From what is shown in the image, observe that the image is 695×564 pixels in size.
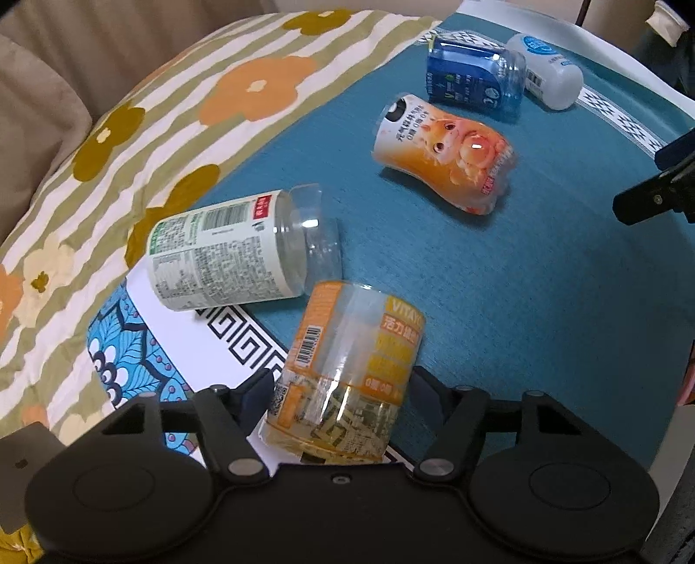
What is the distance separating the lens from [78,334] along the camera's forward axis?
448 millimetres

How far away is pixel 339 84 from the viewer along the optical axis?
0.554m

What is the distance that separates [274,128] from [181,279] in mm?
489

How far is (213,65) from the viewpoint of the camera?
668 mm

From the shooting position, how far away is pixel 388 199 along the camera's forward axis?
22.0 cm

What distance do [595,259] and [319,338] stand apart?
205 mm

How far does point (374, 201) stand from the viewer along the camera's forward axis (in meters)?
0.222

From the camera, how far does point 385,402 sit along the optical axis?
0.125m

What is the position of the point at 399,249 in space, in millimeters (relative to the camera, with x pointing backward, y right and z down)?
(-205, 38, -33)

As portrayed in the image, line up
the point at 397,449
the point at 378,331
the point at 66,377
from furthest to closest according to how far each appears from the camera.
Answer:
the point at 66,377, the point at 397,449, the point at 378,331

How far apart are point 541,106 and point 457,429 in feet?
1.089

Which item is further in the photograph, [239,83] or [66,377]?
[239,83]

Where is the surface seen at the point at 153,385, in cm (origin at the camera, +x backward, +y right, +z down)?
(-19.6, -13.2, 5.9)

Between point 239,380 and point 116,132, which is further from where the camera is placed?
point 116,132

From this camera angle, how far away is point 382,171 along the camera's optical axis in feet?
0.757

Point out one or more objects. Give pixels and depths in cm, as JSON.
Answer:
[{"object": "floral striped cover", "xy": [174, 109], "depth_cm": 61.6}, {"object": "yellow-orange label", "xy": [348, 373], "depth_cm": 12.2}, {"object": "blue cup", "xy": [474, 78], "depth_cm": 20.5}, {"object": "green-and-white labelled cup", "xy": [230, 252], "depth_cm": 15.3}, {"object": "orange cup", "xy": [448, 152], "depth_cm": 16.7}, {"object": "patterned mat", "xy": [130, 343], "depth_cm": 21.0}]

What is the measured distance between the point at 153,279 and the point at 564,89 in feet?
1.234

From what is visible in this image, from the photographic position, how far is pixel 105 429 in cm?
6.7
